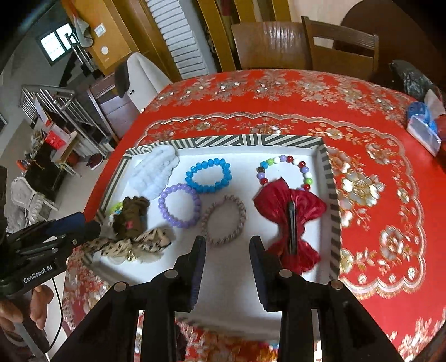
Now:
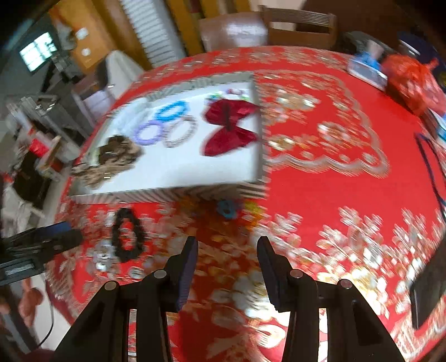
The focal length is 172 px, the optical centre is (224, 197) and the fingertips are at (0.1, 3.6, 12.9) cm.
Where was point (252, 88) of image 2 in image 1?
[315, 160]
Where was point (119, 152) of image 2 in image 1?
[143, 240]
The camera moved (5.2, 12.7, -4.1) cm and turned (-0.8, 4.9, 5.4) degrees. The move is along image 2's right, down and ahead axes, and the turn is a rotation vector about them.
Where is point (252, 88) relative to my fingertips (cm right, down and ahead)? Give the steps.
Match in image 1: (315, 160)
Lens distortion: too large to triangulate
Depth ~ 24.0 cm
Right of the camera ~ 4.5 cm
Down from the camera ~ -17.9 cm
From the fingertips = (right, down, depth) - fingertips = (4.5, -17.9, 24.0) - (0.1, 3.6, 12.9) = (4.4, -21.5, 11.1) cm
Between the fingers? no
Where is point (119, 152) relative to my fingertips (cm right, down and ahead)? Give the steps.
Match in image 1: (143, 240)
Lens distortion: too large to triangulate
Depth ~ 21.9 cm
Right of the camera ~ -16.0 cm
Down from the camera ~ -6.8 cm
From the fingertips = (right, down, depth) - fingertips = (-16.0, -6.8, 21.9) - (0.1, 3.6, 12.9) = (-16.1, -10.4, 9.0) cm
Between the fingers? no
